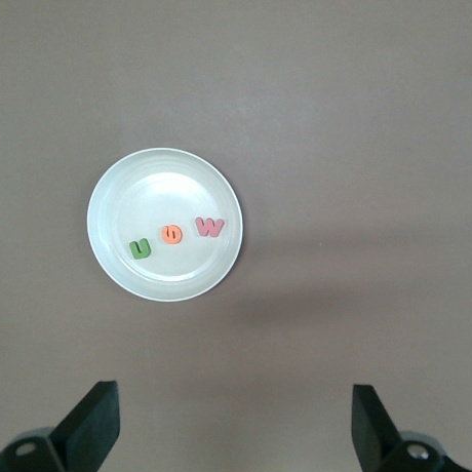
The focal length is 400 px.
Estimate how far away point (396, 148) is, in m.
0.51
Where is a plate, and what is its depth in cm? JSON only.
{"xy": [163, 210], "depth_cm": 52.5}
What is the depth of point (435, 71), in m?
0.50
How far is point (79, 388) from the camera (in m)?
0.57
